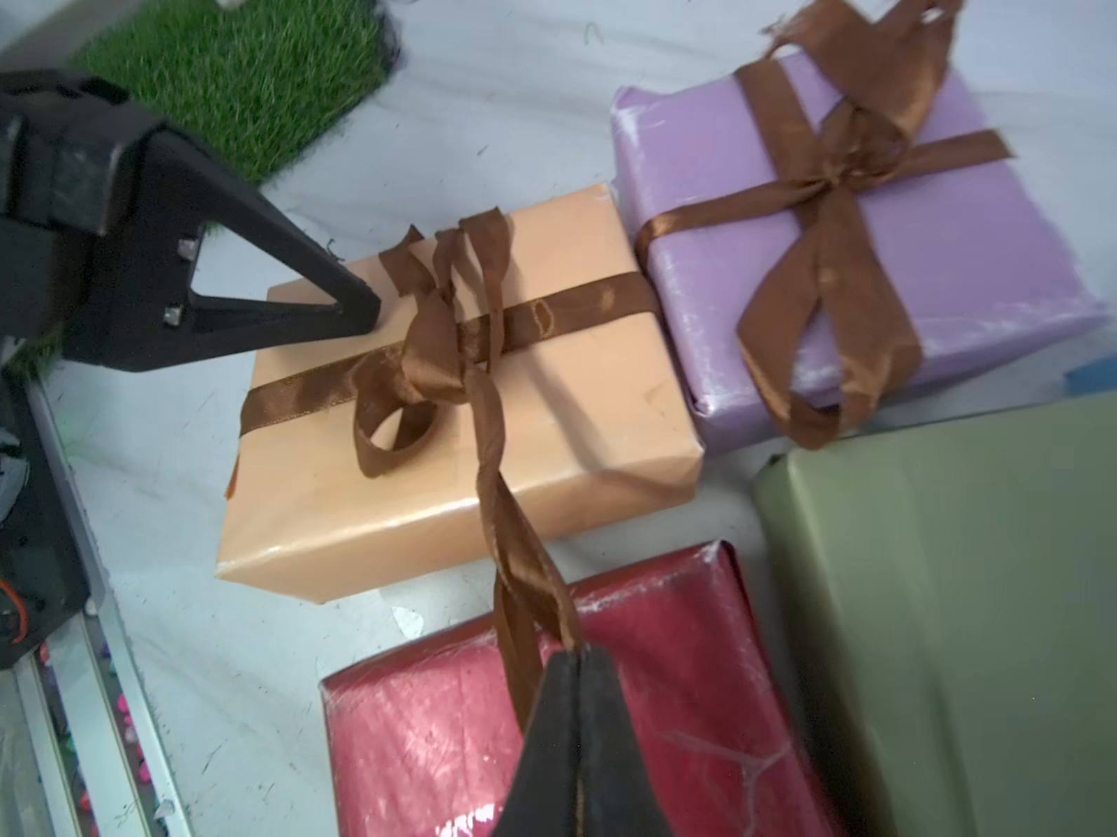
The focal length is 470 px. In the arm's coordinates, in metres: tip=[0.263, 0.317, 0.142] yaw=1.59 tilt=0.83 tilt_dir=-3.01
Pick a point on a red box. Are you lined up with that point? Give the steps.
Red box: at (674, 710)
Spot straight below the gripper: (596, 652)
Error right in the image ≈ 0.022 m
Error up in the image ≈ -0.013 m
Image right, in the arm's axes = (cos(yaw), sin(yaw)) = (cos(1.59), sin(1.59)) = (-0.019, 1.000)
Image up, in the arm's axes = (-sin(yaw), cos(yaw)) = (-1.000, -0.019)
Move = error right × image right + error up × image up = 0.022 × (-0.019, 1.000) + (-0.013) × (-1.000, -0.019) = (0.013, 0.022) m
New position = tip + move = (0.263, 0.317) + (0.013, 0.022) = (0.276, 0.339) m
Distance to move = √(0.013² + 0.022²) = 0.026 m
Lined up (within 0.02 m)? 0.026 ≥ 0.02, so no
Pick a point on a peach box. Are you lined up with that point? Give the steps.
Peach box: at (586, 434)
Spot straight below the gripper: (596, 652)
Error right in the image ≈ -0.002 m
Error up in the image ≈ 0.063 m
Image right, in the arm's axes = (cos(yaw), sin(yaw)) = (cos(1.59), sin(1.59)) = (-0.019, 1.000)
Image up, in the arm's axes = (-sin(yaw), cos(yaw)) = (-1.000, -0.019)
Move = error right × image right + error up × image up = -0.002 × (-0.019, 1.000) + 0.063 × (-1.000, -0.019) = (-0.063, -0.003) m
New position = tip + move = (0.263, 0.317) + (-0.063, -0.003) = (0.200, 0.314) m
Distance to move = √((-0.063)² + (-0.003)²) = 0.063 m
Lined up (within 0.02 m)? 0.063 ≥ 0.02, so no
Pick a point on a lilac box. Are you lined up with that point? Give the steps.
Lilac box: at (963, 239)
Spot straight below the gripper: (596, 652)
Error right in the image ≈ 0.128 m
Error up in the image ≈ 0.123 m
Image right, in the arm's axes = (cos(yaw), sin(yaw)) = (cos(1.59), sin(1.59)) = (-0.019, 1.000)
Image up, in the arm's axes = (-sin(yaw), cos(yaw)) = (-1.000, -0.019)
Move = error right × image right + error up × image up = 0.128 × (-0.019, 1.000) + 0.123 × (-1.000, -0.019) = (-0.125, 0.126) m
New position = tip + move = (0.263, 0.317) + (-0.125, 0.126) = (0.138, 0.443) m
Distance to move = √((-0.125)² + 0.126²) = 0.177 m
Lined up (within 0.02 m)? 0.177 ≥ 0.02, so no
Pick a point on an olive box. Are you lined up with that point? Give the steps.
Olive box: at (1000, 579)
Spot straight below the gripper: (596, 652)
Error right in the image ≈ 0.122 m
Error up in the image ≈ 0.020 m
Image right, in the arm's axes = (cos(yaw), sin(yaw)) = (cos(1.59), sin(1.59)) = (-0.019, 1.000)
Image up, in the arm's axes = (-sin(yaw), cos(yaw)) = (-1.000, -0.019)
Move = error right × image right + error up × image up = 0.122 × (-0.019, 1.000) + 0.020 × (-1.000, -0.019) = (-0.022, 0.122) m
New position = tip + move = (0.263, 0.317) + (-0.022, 0.122) = (0.241, 0.439) m
Distance to move = √((-0.022)² + 0.122²) = 0.124 m
Lined up (within 0.02 m)? 0.124 ≥ 0.02, so no
